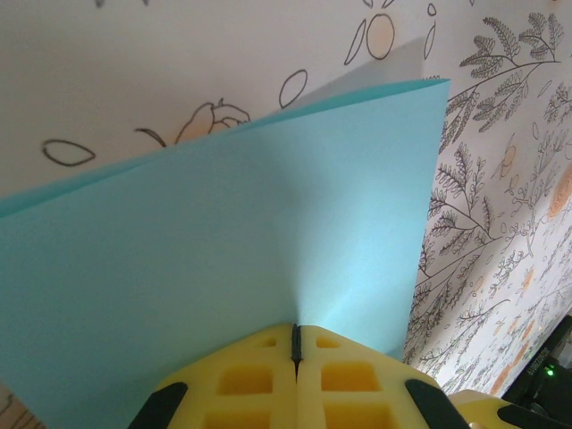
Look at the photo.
What distance is the spot at pixel (387, 207) from the camera at, in meters?
Answer: 0.096 meters
Depth to the spot at pixel (265, 213), please. Measure in meters.
Answer: 0.071 meters
distance from camera to the spot at pixel (509, 68), in meters?
Answer: 0.116 meters
Which is farther from the spot the photo was taken from, the spot at pixel (435, 365) or the spot at pixel (133, 337)?
Answer: the spot at pixel (435, 365)
please estimate depth for the spot at pixel (422, 324)
Measure in meters.
Answer: 0.151 meters
